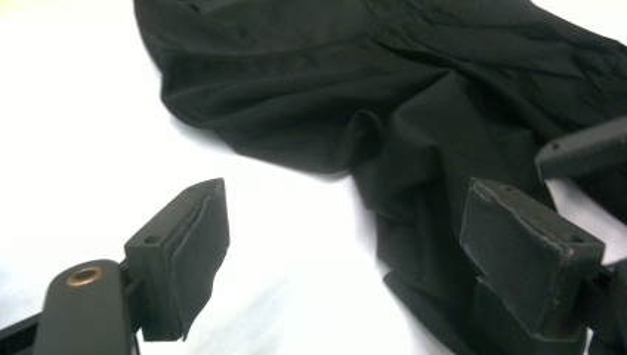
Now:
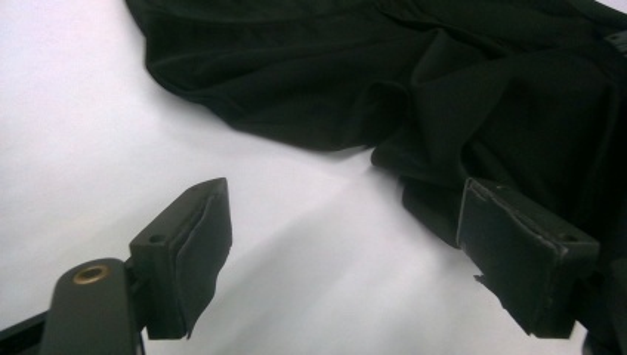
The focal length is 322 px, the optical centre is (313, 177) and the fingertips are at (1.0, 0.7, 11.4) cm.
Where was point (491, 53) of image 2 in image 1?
[476, 80]
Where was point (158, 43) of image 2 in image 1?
[173, 78]
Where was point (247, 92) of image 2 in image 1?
[251, 120]
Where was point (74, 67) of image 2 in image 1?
[100, 101]
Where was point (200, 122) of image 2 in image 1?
[209, 147]
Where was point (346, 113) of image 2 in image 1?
[339, 138]
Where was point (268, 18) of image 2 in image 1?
[271, 50]
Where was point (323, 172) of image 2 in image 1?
[318, 190]
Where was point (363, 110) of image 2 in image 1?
[352, 135]
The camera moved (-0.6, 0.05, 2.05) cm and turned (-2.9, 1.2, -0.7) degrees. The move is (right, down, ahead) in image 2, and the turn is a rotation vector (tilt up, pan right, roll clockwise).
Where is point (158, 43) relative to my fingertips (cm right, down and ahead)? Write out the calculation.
In image 1: (173, 78)
Lens distortion: small
With the camera's turn undone = (173, 78) rotated by (2.9, -1.2, 0.7) degrees = (164, 57)
Disparity in y = 57 - 43 = 14 px
Pixels from centre = 57 - 177 = -120 px
Depth = (focal length * move down - pixels from centre * move ahead) / disparity = (322 * 0.05 - (-120) * 2.05) / 14 = (16.1 - (-246)) / 14 = 262.1 / 14 = 18.7 cm
Right of the camera: about -9.1 cm
Down from the camera: about -7.9 cm
Offset = (right, down, depth) - fingertips = (-9.1, -7.9, 18.7) - (1.0, 0.7, 11.4) = (-10.1, -8.6, 7.3) cm
Between the fingers? no
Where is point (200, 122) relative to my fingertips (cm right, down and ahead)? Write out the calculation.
In image 1: (209, 147)
Lens distortion: small
With the camera's turn undone = (209, 147) rotated by (2.9, -1.2, 0.7) degrees = (201, 129)
Disparity in y = 129 - 122 = 7 px, too small to triangulate
Estimated depth: about 16.5 cm
Right of the camera = (x - centre x) * depth / focal length = (200 - 313) * 16.5 / 322 = -5.8 cm
Down from the camera = (y - centre y) * depth / focal length = (122 - 177) * 16.5 / 322 = -2.8 cm
Offset = (right, down, depth) - fingertips = (-5.8, -2.8, 16.5) - (1.0, 0.7, 11.4) = (-6.8, -3.5, 5.1) cm
Between the fingers? no
